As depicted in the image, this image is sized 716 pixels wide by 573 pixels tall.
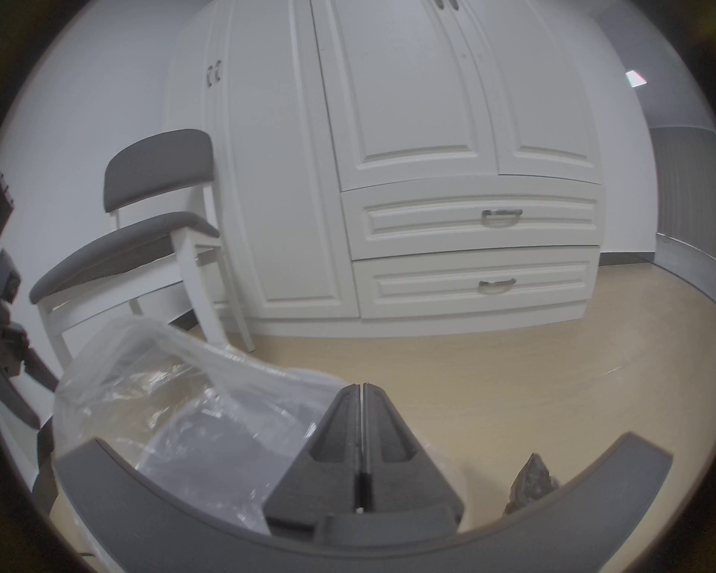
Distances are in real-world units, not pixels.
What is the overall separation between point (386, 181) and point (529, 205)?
1.216 ft

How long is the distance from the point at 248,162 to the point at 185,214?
39.6 centimetres

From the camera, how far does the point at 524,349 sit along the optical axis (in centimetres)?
41.5

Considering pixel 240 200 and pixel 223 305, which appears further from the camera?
pixel 223 305

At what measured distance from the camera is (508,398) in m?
0.308

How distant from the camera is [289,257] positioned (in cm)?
56.5

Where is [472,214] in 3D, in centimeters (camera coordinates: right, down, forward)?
(27.7, -17.5, 40.9)

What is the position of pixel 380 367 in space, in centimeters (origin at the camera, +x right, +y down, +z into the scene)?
(6.0, 21.4, 49.2)

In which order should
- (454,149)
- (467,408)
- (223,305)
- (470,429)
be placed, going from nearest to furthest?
(470,429) → (467,408) → (454,149) → (223,305)

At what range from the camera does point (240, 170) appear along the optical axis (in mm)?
491

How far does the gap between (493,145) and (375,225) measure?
36.2 cm

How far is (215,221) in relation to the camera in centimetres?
48.3

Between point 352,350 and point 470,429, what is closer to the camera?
point 470,429

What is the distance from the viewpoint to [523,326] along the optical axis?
49.3cm

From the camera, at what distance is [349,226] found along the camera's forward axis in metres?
0.491

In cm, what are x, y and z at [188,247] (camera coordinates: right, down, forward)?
(-23.5, -5.4, 21.0)

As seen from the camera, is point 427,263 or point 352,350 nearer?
point 427,263

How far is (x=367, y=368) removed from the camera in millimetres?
494

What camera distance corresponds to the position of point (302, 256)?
0.554 meters

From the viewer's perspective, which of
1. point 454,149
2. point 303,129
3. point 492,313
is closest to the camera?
point 454,149

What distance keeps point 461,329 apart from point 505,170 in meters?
0.455

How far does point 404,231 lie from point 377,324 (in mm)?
294

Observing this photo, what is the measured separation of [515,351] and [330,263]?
0.573 meters
